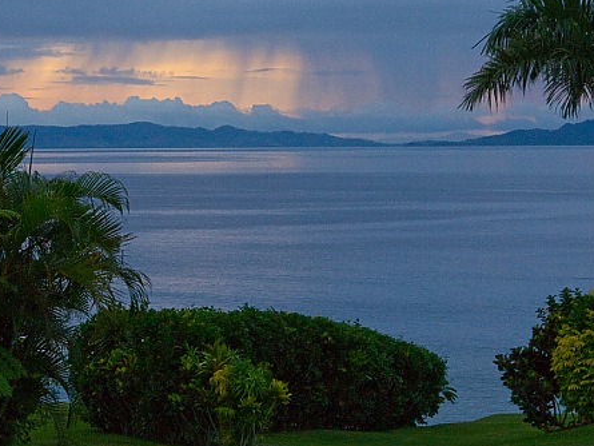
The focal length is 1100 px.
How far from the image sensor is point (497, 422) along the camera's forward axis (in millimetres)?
16995

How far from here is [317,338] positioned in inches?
586

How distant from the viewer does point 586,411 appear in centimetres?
1407

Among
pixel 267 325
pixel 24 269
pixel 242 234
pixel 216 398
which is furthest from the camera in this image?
pixel 242 234

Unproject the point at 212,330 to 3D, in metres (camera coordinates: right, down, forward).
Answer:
(-0.97, 1.24, 12.87)

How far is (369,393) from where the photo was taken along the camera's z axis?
50.9 ft

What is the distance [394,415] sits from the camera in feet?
52.7

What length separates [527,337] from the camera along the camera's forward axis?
3575cm

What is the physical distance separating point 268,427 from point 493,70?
18.4 feet

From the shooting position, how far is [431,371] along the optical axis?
16457 mm

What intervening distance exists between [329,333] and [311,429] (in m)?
1.32

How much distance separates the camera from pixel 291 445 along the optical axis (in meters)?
13.3

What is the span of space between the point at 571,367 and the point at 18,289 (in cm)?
742

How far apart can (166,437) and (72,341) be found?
330 cm

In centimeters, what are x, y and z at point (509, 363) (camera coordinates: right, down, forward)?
(288, 191, 1497)

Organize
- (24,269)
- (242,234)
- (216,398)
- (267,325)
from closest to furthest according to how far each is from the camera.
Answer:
1. (24,269)
2. (216,398)
3. (267,325)
4. (242,234)

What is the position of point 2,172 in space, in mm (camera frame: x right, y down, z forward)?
(-2748, -468, 10335)

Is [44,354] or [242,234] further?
[242,234]

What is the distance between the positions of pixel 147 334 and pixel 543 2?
21.6 feet

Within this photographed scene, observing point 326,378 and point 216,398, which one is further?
point 326,378

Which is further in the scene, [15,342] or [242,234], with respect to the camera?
[242,234]

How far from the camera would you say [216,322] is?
13853mm

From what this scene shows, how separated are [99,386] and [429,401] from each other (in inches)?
214
